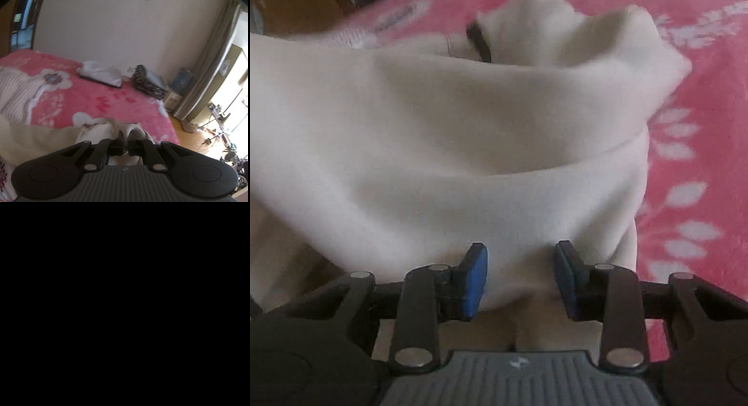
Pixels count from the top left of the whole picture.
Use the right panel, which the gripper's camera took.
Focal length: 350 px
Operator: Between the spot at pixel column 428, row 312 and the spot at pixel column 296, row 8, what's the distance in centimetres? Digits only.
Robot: 259.1
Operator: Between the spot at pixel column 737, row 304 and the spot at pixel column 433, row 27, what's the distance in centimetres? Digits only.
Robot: 59.3
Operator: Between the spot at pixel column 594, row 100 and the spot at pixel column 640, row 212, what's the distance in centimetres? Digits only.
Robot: 6.2
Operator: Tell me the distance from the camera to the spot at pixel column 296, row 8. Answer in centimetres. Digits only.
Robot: 187.5
